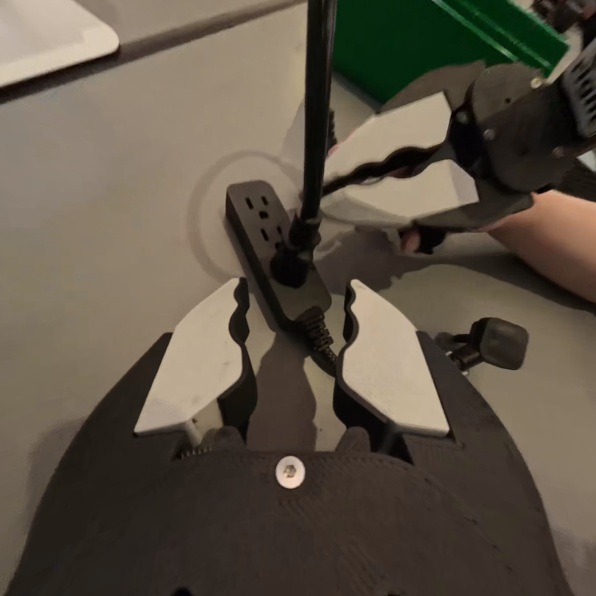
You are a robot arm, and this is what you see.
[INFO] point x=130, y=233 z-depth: 18cm
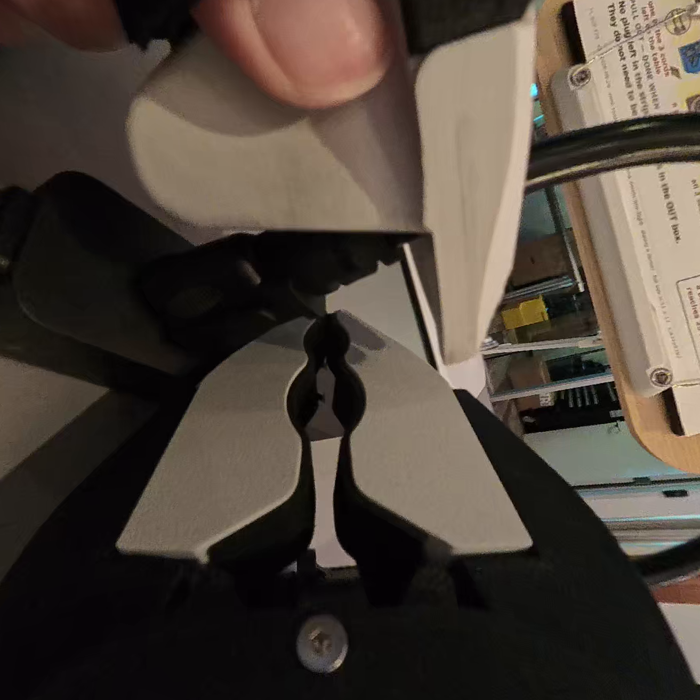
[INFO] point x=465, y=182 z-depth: 6cm
